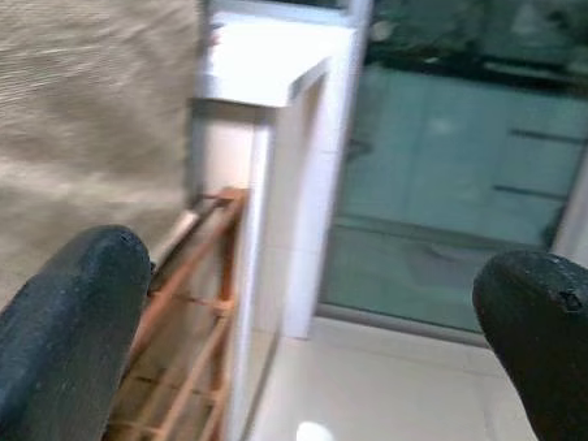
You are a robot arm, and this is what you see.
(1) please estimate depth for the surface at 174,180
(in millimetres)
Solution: Its depth is about 502 mm.
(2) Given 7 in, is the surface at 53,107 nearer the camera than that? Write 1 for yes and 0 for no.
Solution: 0
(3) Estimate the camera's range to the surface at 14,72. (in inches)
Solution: Roughly 10.3 in.
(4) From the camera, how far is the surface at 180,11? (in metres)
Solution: It's roughly 0.447 m from the lens.
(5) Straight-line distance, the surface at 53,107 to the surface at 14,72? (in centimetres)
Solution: It's about 3.5 cm.
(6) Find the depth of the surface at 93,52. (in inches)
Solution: That's 12.7 in.
